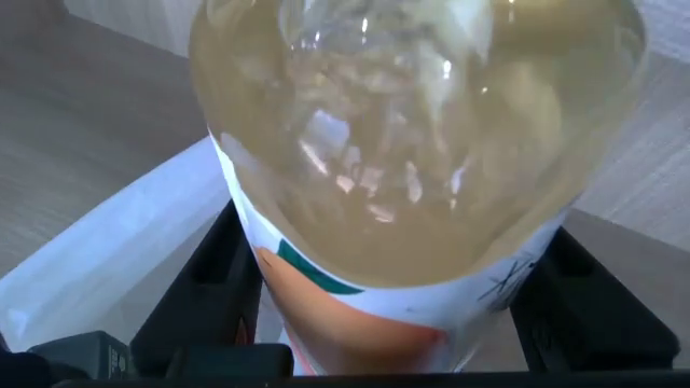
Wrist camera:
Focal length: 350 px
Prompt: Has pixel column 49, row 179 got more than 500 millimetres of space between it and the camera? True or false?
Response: False.

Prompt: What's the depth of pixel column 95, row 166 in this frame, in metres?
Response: Roughly 0.36 metres.

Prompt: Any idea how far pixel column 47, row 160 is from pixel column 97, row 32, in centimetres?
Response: It's about 23 centimetres.

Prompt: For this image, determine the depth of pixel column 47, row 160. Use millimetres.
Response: Looks like 362 millimetres.

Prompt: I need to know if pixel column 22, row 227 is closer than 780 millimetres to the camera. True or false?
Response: True.

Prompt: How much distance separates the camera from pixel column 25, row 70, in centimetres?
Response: That's 45 centimetres.

